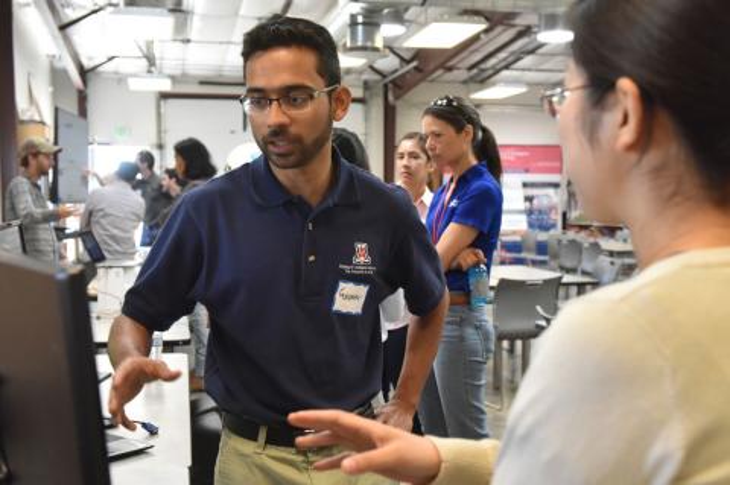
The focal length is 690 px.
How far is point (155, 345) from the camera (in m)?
2.689
